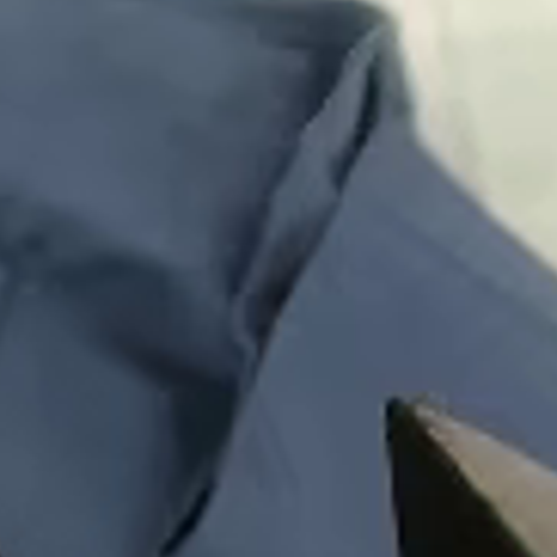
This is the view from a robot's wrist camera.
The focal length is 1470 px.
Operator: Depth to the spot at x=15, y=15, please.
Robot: 29.3 cm
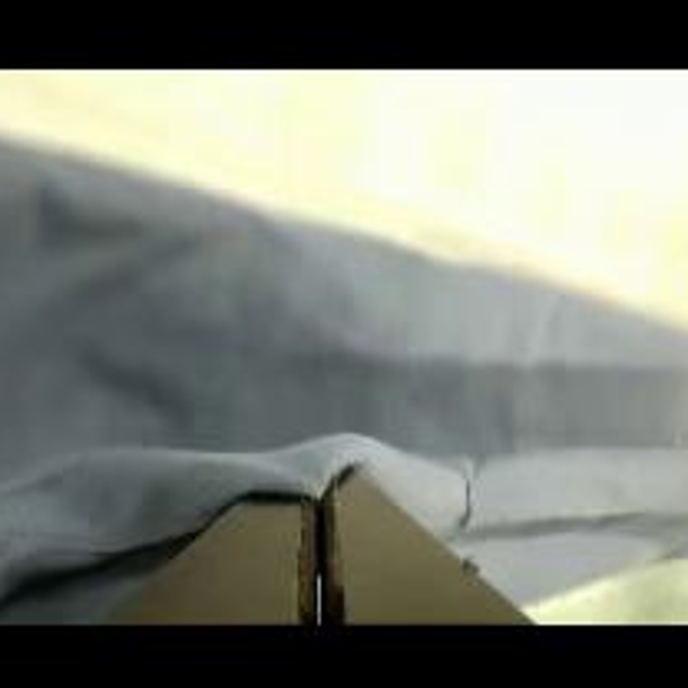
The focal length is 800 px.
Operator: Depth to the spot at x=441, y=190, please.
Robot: 31.0 cm
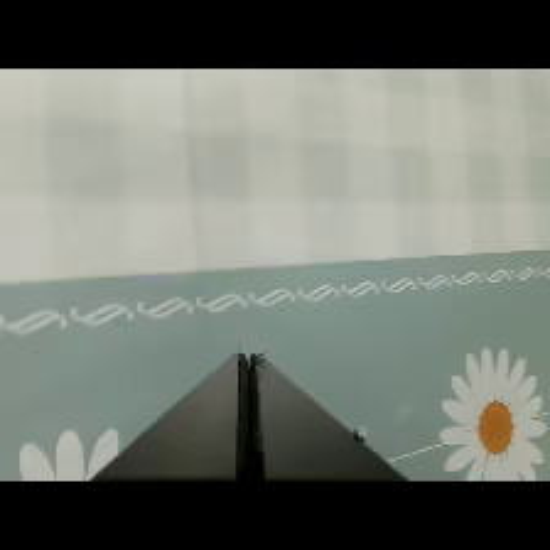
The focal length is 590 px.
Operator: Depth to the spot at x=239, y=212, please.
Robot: 35.1 cm
